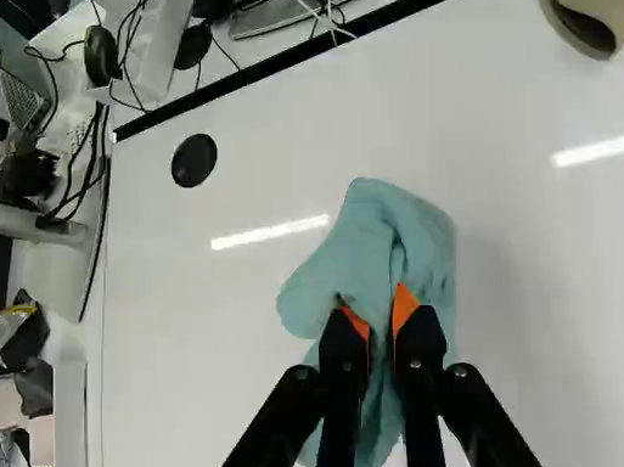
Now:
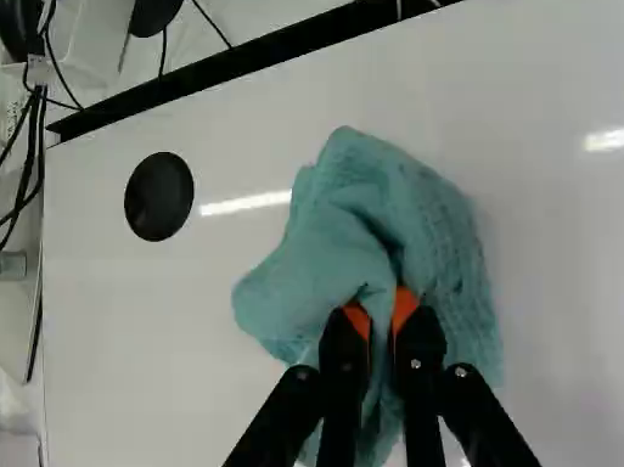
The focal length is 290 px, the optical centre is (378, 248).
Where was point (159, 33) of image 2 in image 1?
[195, 65]
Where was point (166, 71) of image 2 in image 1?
[199, 86]
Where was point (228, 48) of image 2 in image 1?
[238, 70]
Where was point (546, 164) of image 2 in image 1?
[411, 108]
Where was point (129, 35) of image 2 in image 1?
[174, 69]
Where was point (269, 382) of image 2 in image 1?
[265, 253]
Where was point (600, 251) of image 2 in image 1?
[438, 146]
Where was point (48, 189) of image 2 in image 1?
[113, 168]
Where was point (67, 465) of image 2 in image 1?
[119, 349]
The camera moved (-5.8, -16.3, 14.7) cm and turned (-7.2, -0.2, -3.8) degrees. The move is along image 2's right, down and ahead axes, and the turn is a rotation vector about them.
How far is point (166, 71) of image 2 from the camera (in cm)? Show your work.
Same point in image 1: (199, 86)
Lens distortion: small
With the camera's turn undone = (199, 86) rotated by (7.2, 0.2, 3.8) degrees = (198, 22)
Disparity in y = 22 − 71 = -49 px
Pixels from centre = 22 − 248 = -226 px
Depth = (focal length × move down − pixels from centre × move ahead) ÷ disparity = (290 × (-16.3) − (-226) × 14.7) ÷ (-49) = (-4727 − (-3322.2)) ÷ (-49) = -1404.8 ÷ (-49) = 28.7 cm
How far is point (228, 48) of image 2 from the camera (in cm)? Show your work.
Same point in image 1: (238, 70)
Lens distortion: small
With the camera's turn undone = (238, 70) rotated by (7.2, 0.2, 3.8) degrees = (241, 6)
Disparity in y = 6 − 48 = -42 px
Pixels from centre = 6 − 248 = -242 px
Depth = (focal length × move down − pixels from centre × move ahead) ÷ disparity = (290 × (-16.3) − (-242) × 14.7) ÷ (-42) = (-4727 − (-3557.4)) ÷ (-42) = -1169.6 ÷ (-42) = 27.8 cm
